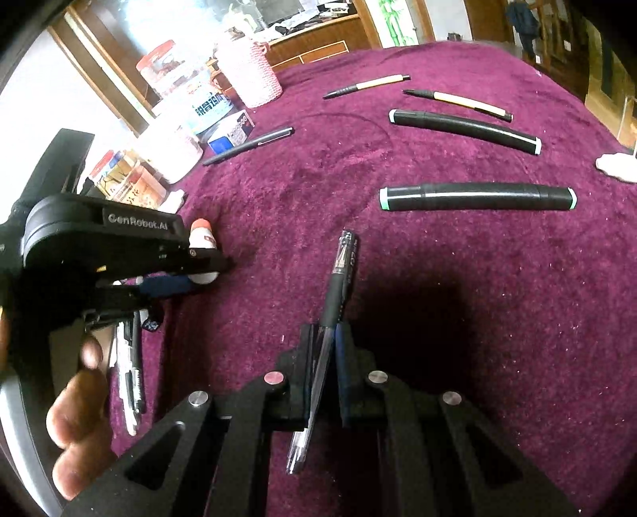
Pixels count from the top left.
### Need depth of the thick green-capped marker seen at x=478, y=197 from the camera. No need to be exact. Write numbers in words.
One hundred twenty-two millimetres

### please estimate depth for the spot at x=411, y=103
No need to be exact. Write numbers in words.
Two hundred thirteen millimetres

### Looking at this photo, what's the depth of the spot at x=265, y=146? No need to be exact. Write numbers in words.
Two hundred sixty-five millimetres

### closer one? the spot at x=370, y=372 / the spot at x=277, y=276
The spot at x=370, y=372

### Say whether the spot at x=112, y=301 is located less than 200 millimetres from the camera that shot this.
Yes

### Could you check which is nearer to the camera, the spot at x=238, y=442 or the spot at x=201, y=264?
The spot at x=238, y=442

